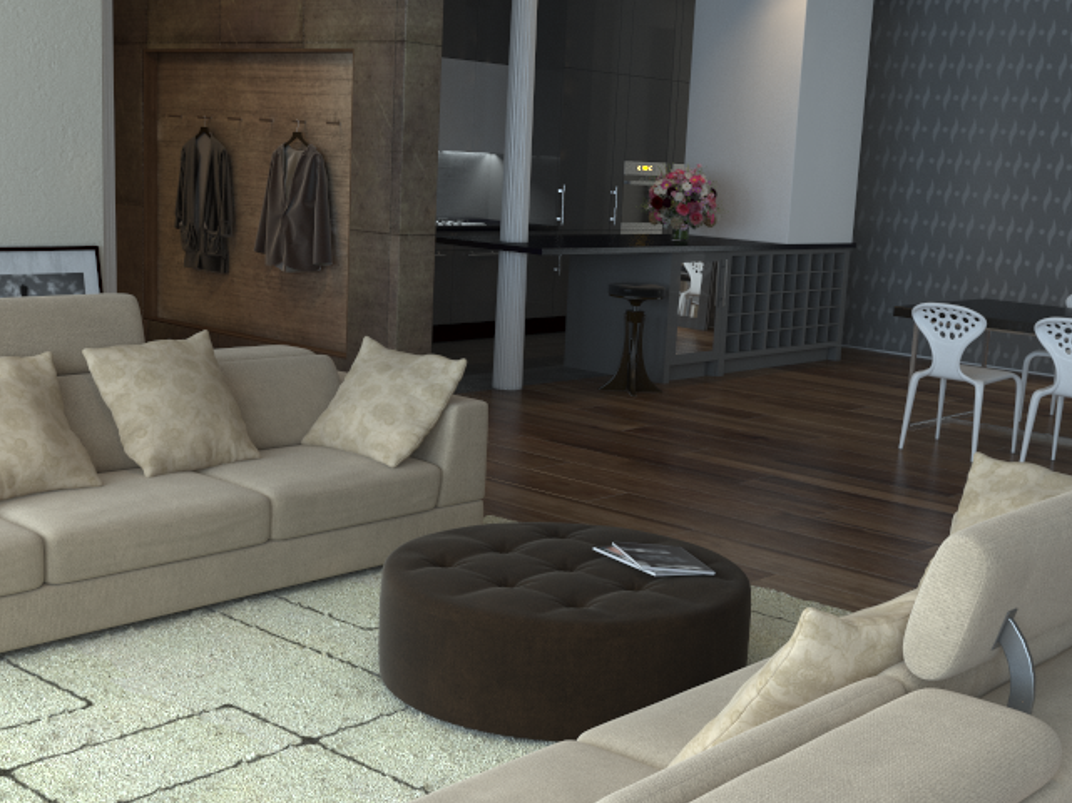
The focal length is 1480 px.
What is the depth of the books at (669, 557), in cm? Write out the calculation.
Opposite edges: (612, 546), (715, 575)
Physical size ≈ 30.9 cm
Size in the image = √((715 - 612)² + (575 - 546)²) = 107 px
Depth = focal length × physical size / size in the image = 1480 × 30.9 / 107 = 427.4 cm
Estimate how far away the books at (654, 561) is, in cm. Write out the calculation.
Opposite edges: (593, 549), (715, 575)
Physical size ≈ 35.8 cm
Size in the image = √((715 - 593)² + (575 - 549)²) = 125 px
Depth = focal length × physical size / size in the image = 1480 × 35.8 / 125 = 423.9 cm
